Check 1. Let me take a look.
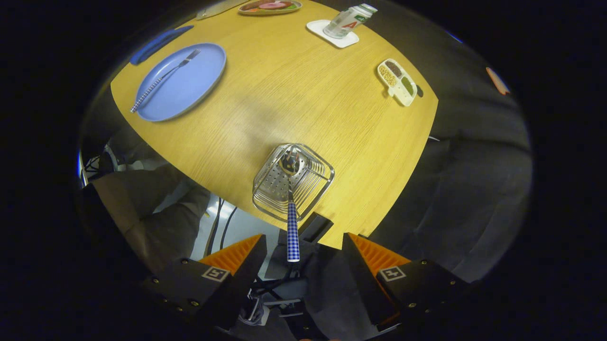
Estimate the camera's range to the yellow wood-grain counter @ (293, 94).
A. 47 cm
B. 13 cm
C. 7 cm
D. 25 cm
D. 25 cm
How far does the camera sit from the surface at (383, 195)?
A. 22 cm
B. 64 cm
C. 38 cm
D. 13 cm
C. 38 cm
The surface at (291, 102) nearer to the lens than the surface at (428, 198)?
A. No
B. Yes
B. Yes
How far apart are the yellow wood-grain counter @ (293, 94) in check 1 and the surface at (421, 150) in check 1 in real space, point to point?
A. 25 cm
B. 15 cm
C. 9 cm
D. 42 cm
D. 42 cm
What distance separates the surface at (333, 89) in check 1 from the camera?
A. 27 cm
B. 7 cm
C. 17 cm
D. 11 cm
A. 27 cm
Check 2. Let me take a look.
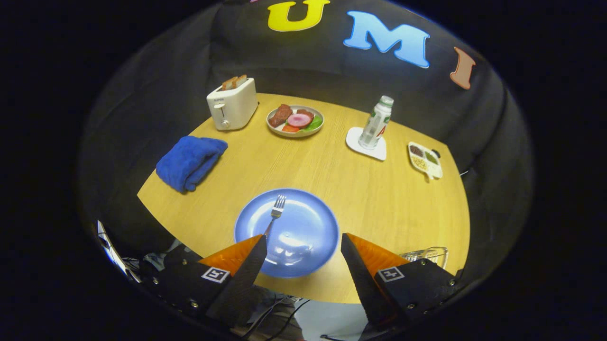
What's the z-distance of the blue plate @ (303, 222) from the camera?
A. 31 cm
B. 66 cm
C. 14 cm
A. 31 cm
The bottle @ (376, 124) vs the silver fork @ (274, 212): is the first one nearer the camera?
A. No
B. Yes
A. No
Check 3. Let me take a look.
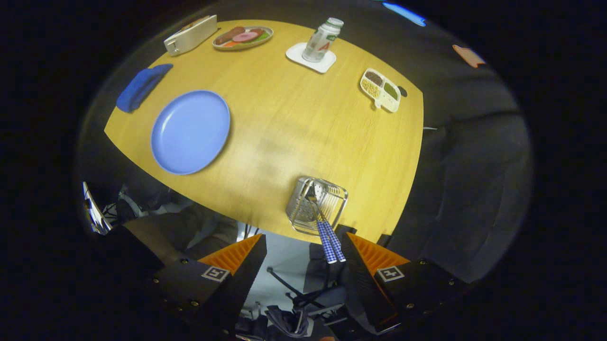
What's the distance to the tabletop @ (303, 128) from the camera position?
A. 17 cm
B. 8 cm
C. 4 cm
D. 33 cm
D. 33 cm
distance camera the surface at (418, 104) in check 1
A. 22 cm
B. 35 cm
B. 35 cm
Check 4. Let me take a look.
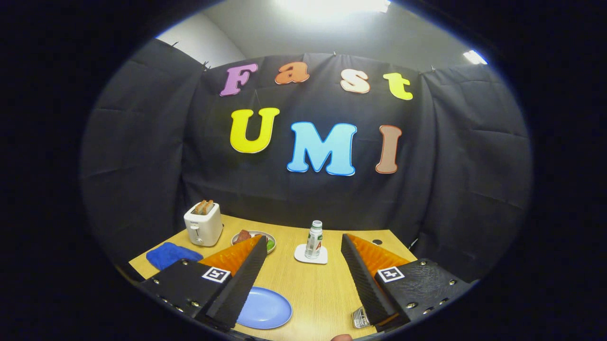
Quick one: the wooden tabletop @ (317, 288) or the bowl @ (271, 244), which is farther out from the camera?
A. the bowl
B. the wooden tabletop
A. the bowl
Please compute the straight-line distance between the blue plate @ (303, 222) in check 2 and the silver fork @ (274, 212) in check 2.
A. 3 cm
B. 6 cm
B. 6 cm
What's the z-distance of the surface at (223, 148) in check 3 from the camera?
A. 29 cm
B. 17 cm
A. 29 cm
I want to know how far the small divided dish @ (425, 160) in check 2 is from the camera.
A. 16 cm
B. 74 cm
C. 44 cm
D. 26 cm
C. 44 cm
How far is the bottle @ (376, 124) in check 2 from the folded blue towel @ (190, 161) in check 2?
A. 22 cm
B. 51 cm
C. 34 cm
B. 51 cm
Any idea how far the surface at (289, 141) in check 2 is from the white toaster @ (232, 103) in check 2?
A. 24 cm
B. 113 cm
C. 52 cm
A. 24 cm
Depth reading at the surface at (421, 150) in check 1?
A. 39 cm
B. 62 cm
A. 39 cm
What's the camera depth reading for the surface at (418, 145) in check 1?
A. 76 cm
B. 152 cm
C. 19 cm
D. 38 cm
D. 38 cm
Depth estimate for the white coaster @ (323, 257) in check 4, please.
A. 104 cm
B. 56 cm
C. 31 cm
B. 56 cm
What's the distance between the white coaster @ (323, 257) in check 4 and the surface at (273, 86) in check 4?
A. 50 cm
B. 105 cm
B. 105 cm
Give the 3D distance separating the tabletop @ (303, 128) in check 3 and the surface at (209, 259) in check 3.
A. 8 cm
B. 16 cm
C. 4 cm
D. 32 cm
D. 32 cm
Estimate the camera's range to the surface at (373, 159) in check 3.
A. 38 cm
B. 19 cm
A. 38 cm
